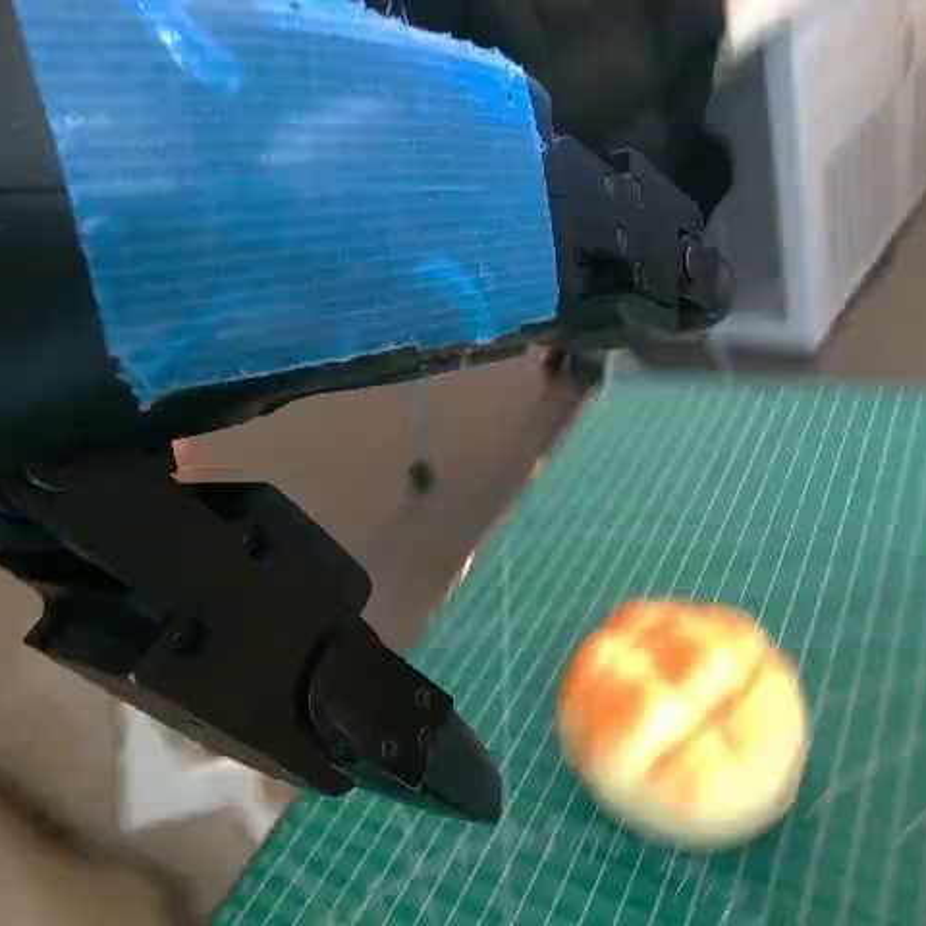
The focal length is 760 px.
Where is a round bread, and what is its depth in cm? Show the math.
Pixel: (681, 718)
Edge pixels: (562, 691), (807, 752)
Span in the image = sqrt((807 - 562)^2 + (752 - 691)^2) = 252 px
Physical span: about 7.4 cm
Distance = focal length * physical span / span in the image = 760 * 7.4 / 252 = 22.3 cm
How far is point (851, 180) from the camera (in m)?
1.640
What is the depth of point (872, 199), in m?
1.748
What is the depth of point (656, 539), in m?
0.339
